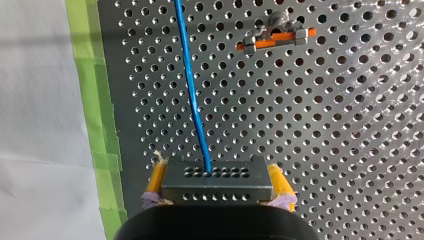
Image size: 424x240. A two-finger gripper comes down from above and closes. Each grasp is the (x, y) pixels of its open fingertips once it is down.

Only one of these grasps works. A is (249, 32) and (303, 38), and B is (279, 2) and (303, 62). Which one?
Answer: B

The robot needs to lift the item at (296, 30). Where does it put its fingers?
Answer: [[272, 6], [279, 62]]

